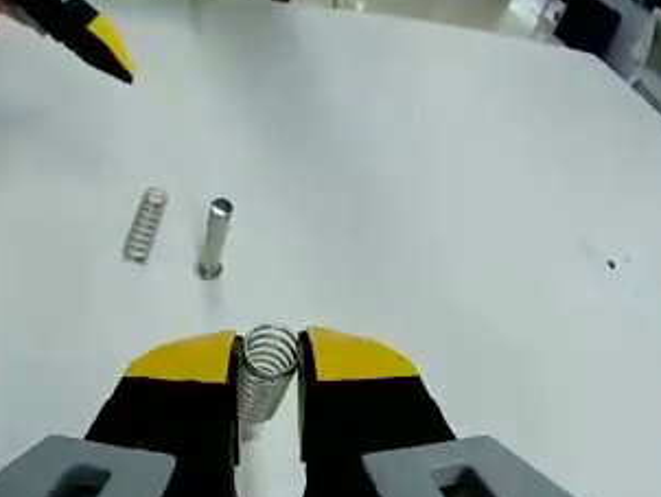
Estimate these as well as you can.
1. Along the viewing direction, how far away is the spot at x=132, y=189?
approx. 29.4cm
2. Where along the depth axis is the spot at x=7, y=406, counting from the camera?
approx. 18.0cm
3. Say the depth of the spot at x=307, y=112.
approx. 41.6cm
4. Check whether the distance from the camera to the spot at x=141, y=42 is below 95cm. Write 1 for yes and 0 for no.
1
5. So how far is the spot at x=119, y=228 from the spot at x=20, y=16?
approx. 16.3cm
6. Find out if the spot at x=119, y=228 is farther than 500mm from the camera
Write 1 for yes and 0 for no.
0
